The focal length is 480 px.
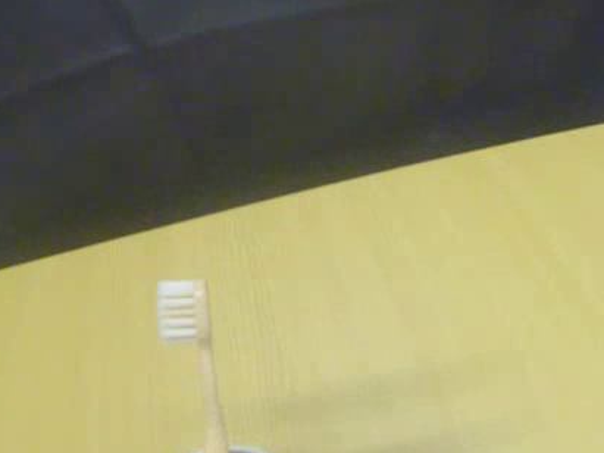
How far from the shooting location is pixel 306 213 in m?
0.53

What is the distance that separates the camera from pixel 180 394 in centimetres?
38.4

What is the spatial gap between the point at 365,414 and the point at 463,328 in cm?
12.1

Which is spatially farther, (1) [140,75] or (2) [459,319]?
(1) [140,75]

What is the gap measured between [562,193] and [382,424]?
35.0 cm

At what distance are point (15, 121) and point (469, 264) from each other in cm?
55.4

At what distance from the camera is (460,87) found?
58.2 centimetres

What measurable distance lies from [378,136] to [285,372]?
0.38 meters

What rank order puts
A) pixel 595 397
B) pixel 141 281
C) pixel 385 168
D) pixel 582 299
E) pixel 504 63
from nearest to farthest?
pixel 595 397 → pixel 582 299 → pixel 141 281 → pixel 504 63 → pixel 385 168

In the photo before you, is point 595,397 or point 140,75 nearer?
point 595,397

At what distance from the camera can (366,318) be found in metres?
0.42

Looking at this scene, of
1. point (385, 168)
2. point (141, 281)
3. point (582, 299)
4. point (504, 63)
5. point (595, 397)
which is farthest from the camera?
point (385, 168)

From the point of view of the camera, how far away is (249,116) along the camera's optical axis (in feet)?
1.87

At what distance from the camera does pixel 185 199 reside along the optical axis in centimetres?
64.6

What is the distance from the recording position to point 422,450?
318 millimetres

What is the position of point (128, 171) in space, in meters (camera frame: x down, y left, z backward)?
(-0.086, 0.227, -0.594)

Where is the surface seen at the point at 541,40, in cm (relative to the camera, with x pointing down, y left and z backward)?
(-28.4, -33.8, -54.1)

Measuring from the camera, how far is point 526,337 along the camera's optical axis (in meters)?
0.37

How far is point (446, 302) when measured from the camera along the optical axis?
415 mm

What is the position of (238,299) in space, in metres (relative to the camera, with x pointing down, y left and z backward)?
(0.081, 0.061, -0.455)

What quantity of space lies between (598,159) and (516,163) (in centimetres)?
12.2

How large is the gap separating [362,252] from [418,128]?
0.25m

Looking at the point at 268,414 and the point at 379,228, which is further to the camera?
the point at 379,228
